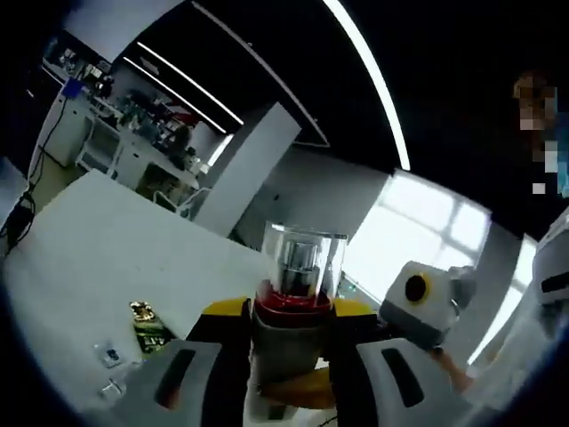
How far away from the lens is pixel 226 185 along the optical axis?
2.862 m

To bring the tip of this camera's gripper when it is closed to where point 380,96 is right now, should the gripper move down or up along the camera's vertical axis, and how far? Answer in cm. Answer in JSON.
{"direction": "up", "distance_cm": 116.1}

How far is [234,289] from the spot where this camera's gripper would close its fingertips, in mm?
729

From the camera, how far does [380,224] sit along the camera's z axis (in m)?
2.493

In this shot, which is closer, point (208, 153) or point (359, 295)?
point (359, 295)

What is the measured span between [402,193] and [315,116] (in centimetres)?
188.5

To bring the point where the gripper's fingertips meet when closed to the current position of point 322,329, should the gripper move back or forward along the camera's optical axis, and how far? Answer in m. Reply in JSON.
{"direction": "back", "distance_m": 0.044}

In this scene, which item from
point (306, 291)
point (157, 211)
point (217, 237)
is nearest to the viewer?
point (306, 291)

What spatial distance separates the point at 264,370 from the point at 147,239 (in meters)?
0.754

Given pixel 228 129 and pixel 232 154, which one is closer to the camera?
pixel 232 154

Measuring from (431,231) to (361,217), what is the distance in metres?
1.087

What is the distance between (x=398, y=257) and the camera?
214.4 centimetres

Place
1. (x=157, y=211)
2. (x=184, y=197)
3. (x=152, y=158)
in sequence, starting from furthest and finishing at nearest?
(x=184, y=197) > (x=152, y=158) > (x=157, y=211)

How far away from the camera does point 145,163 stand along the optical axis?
171.8cm

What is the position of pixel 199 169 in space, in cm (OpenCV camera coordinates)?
(-261.0, -128.5, 499.7)

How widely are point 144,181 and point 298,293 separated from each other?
3753mm

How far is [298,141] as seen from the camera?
13.333ft

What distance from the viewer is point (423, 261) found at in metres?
1.909

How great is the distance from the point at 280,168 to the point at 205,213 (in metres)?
1.978

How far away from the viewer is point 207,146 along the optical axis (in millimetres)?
5569

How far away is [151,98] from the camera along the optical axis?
346.0 cm

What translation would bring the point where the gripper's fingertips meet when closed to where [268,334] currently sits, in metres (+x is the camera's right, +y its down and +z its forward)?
(-0.007, 0.009, -0.046)

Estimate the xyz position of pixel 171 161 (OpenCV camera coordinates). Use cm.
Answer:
(-196.4, -86.6, 262.8)

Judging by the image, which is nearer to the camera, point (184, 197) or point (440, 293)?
point (440, 293)

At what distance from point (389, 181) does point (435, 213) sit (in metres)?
0.891

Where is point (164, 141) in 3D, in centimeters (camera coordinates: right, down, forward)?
(-258.0, -148.9, 311.1)

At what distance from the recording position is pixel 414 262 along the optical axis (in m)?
0.143
